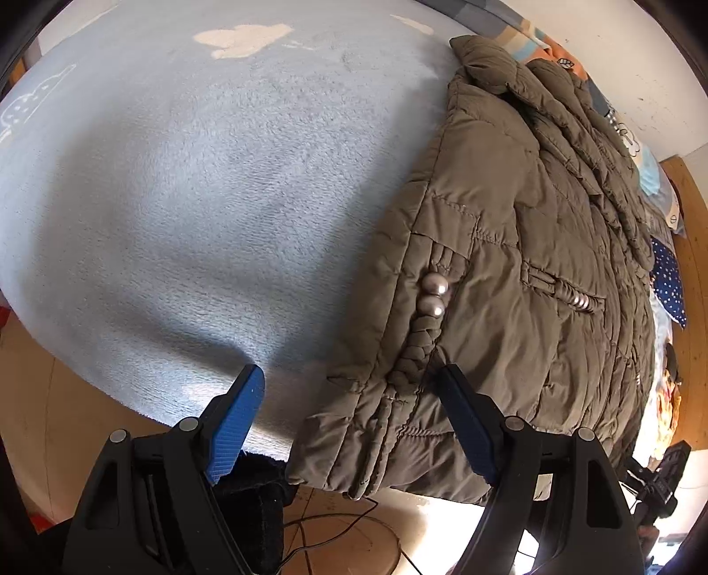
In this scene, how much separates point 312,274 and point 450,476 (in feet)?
0.385

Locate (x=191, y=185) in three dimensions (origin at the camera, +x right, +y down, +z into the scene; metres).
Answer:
(-0.079, -0.055, 0.110)

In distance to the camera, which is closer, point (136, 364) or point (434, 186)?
point (136, 364)

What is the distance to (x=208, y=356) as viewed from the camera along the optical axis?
0.100m

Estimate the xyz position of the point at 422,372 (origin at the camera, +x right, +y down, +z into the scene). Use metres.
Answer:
(0.029, 0.031, 0.106)

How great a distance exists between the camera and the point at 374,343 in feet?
0.347

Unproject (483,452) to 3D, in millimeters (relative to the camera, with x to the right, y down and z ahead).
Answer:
(39, 46, 64)

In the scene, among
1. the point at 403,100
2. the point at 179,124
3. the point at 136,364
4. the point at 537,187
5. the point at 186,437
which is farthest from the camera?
the point at 403,100

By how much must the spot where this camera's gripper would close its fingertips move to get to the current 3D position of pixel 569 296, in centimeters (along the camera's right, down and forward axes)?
(14.0, -3.4, 0.3)

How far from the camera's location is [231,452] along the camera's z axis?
2.78 inches

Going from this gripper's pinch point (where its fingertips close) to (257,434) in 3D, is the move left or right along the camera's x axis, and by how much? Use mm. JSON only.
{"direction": "left", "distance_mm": 41}

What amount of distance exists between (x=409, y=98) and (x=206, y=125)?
0.510 ft

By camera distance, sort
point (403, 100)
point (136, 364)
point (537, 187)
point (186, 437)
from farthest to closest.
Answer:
point (403, 100) > point (537, 187) > point (136, 364) > point (186, 437)

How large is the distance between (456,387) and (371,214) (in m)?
0.093

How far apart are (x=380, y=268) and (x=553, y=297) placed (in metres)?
0.111

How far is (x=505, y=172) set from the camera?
5.23 inches

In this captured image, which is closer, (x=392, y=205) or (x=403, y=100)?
(x=392, y=205)

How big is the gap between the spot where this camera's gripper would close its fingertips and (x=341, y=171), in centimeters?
10.3

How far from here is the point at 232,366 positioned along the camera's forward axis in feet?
0.337

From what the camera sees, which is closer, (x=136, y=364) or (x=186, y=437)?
(x=186, y=437)

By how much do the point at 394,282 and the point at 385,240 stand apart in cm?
2.2

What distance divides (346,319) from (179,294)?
0.074 metres

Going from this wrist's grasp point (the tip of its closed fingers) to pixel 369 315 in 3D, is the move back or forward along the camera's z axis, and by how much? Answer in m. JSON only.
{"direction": "back", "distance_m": 0.021}

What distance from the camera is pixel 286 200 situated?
0.124 meters

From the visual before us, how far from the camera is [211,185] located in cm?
11.3

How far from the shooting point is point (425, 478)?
0.345ft

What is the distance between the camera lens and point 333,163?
137 mm
